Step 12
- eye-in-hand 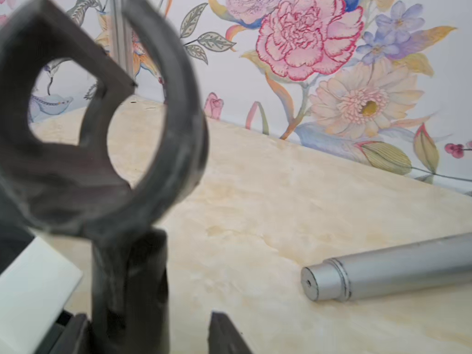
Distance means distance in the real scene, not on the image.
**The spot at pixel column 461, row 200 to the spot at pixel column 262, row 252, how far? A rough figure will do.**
I get 11 in.

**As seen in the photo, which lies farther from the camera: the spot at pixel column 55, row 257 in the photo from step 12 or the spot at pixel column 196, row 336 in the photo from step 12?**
I'd go with the spot at pixel column 196, row 336 in the photo from step 12.

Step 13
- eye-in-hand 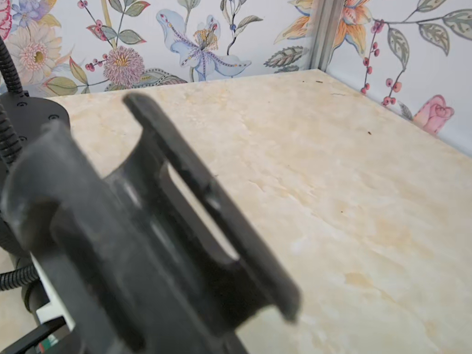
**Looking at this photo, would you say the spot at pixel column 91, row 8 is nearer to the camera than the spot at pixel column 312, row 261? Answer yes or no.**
no

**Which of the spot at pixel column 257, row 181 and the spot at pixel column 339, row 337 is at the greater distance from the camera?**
That would be the spot at pixel column 257, row 181.

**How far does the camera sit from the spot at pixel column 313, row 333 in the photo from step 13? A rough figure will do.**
Approximately 11 in.

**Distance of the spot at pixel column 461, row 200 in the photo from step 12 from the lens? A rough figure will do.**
Roughly 18 in from the viewpoint.

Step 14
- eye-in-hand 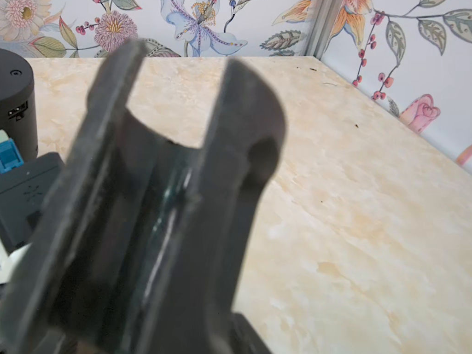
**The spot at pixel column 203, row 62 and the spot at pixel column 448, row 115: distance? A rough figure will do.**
~15 in

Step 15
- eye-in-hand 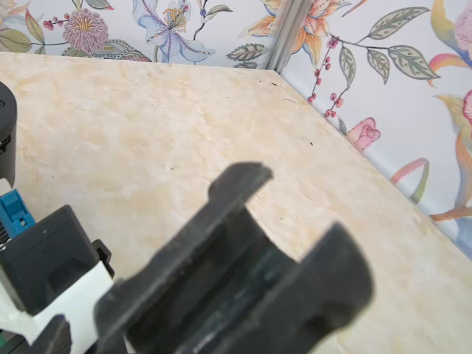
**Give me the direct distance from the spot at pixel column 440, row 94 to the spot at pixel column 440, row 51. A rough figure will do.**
It comes to 2 in.

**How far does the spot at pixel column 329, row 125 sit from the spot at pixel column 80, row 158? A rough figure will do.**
Just about 18 in.

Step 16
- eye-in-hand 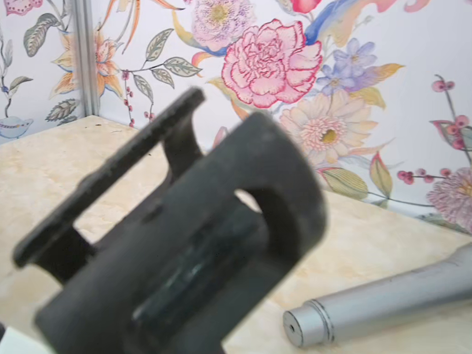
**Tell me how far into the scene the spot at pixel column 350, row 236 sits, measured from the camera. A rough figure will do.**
Roughly 17 in.

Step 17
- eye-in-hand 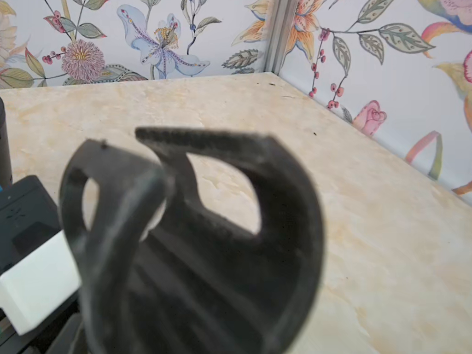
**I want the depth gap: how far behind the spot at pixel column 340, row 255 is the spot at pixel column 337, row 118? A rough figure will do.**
The spot at pixel column 337, row 118 sits 10 in further back.

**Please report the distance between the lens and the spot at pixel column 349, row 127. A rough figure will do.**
I'd estimate 23 in.

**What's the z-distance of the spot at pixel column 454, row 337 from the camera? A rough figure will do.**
Around 12 in.

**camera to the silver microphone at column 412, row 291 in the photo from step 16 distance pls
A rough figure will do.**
13 in, roughly.

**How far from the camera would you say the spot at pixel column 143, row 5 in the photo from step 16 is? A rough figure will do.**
23 in.

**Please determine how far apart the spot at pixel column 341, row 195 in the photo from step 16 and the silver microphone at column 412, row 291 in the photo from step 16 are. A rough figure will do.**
roughly 10 in

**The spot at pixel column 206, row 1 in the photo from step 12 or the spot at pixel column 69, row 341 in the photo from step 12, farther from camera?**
the spot at pixel column 206, row 1 in the photo from step 12

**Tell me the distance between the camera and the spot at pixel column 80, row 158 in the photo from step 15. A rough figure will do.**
Looks like 14 in.

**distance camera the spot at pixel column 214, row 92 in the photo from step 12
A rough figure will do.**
About 26 in.

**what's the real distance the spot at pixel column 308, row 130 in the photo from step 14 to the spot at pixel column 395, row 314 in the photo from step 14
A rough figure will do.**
Roughly 10 in.

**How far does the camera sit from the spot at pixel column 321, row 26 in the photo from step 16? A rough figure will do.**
Somewhere near 19 in.

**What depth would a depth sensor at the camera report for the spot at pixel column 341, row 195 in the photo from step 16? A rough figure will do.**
It's about 22 in away.

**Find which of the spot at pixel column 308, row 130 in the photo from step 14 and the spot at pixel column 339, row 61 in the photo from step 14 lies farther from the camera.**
Looks like the spot at pixel column 339, row 61 in the photo from step 14.

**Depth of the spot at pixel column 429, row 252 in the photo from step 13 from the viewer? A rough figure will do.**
I'd say 14 in.

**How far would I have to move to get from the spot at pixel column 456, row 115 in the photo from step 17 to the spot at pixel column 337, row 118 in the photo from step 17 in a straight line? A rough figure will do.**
6 in

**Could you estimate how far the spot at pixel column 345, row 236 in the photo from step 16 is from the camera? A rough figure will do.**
I'd say 17 in.

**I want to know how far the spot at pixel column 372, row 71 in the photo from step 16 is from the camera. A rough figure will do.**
About 19 in from the camera.

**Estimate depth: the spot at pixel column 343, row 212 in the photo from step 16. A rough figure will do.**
Estimated at 19 in.

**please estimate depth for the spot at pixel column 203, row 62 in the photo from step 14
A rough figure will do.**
Roughly 24 in from the viewpoint.

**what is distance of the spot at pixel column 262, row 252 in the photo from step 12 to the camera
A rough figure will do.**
It's about 13 in away.

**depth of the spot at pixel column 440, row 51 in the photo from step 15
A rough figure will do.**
That's 20 in.

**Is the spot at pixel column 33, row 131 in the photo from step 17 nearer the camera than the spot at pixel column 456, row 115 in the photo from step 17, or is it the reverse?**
The closer one is the spot at pixel column 33, row 131 in the photo from step 17.

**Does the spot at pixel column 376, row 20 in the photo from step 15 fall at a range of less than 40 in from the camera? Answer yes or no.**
yes

